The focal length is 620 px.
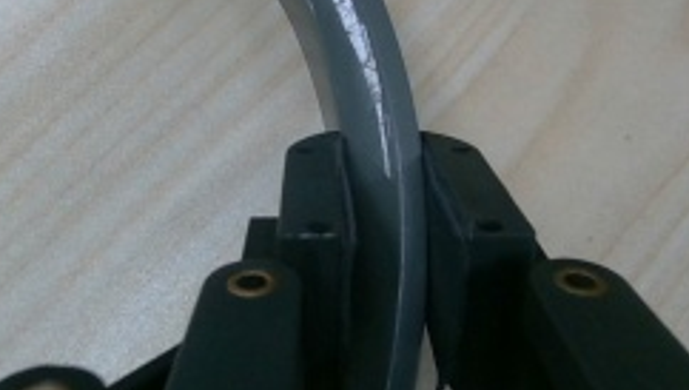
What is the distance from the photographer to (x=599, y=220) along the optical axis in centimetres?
11.8

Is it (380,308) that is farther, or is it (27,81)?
(27,81)

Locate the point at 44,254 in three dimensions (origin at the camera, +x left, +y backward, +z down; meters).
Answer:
(0.055, -0.112, 0.011)

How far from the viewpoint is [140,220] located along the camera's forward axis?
0.114m

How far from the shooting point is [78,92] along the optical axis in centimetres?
12.0

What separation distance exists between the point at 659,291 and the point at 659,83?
0.042m

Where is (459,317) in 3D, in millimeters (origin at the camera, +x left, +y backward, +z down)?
(-14, -78, 15)

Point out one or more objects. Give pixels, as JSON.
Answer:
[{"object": "grey ring", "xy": [354, 72]}]

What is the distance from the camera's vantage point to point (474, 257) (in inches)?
2.96

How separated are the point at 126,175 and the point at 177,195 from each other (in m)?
0.011

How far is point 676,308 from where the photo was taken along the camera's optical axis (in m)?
0.114

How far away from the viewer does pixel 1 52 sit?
12.2 cm

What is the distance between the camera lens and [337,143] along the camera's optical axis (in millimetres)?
94

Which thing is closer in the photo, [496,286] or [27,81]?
[496,286]

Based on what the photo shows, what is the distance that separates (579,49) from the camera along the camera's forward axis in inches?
5.02

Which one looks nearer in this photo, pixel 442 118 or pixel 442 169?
pixel 442 169

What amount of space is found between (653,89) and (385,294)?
0.078 m
